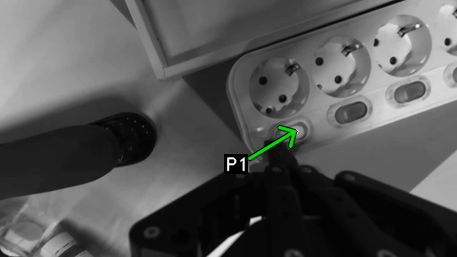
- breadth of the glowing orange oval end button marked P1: 13 mm
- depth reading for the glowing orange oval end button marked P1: 171 mm
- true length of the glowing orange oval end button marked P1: 23 mm
